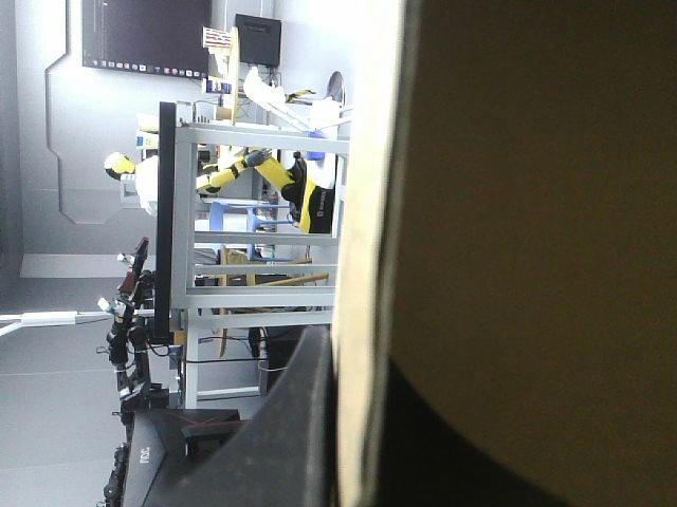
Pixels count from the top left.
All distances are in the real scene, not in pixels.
Next, the distance between the point at (123, 135) and the point at (440, 456).
18.3 feet
Could you check if the point at (138, 191) is closer to the camera than 4 feet? Reply YES or NO.
NO
What depth does the camera see the point at (213, 303) at?
6.0 feet
Any idea how far the point at (31, 349) is from the point at (73, 350)?
0.9 feet
Is the point at (112, 29) or is the point at (440, 456) the farther one from the camera?
The point at (112, 29)
what is distance of the point at (31, 349) to the camera
12.3 feet
How far is the point at (123, 135) from me, looking through this camera?
16.9 feet
